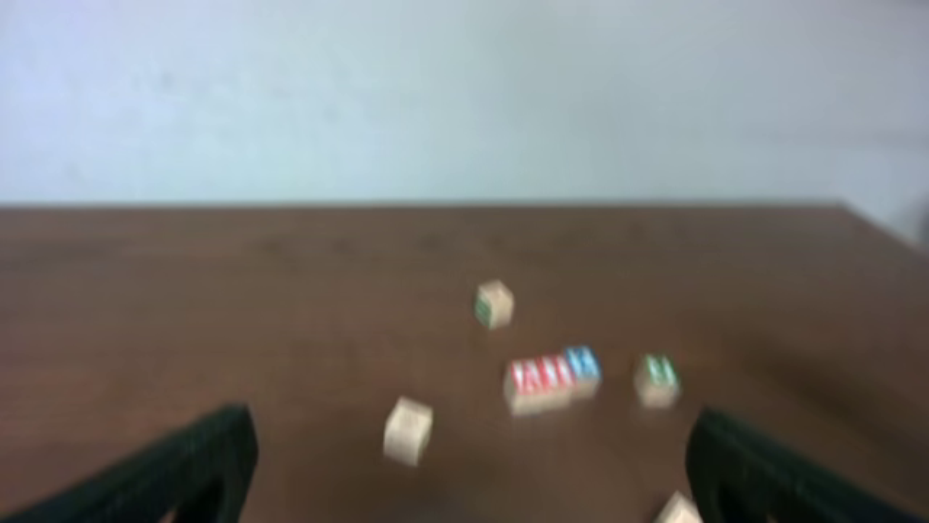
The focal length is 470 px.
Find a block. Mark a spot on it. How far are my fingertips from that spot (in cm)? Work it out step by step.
Where the fingertips would meet: at (462, 429), depth ~ 9.5 cm
Block: at (408, 430), depth ~ 37.3 cm
Ahead = object depth - fingertip depth = 37.3 - 9.5 = 27.8 cm
Right of the fingertips ~ -4.6 cm
Down from the fingertips ~ 10.0 cm
Distance = sqrt(ahead**2 + right**2 + down**2) = sqrt(27.8**2 + (-4.6)**2 + 10.0**2) = 29.9 cm
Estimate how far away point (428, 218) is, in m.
0.68
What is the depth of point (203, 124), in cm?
61.1
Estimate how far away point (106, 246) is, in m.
0.54
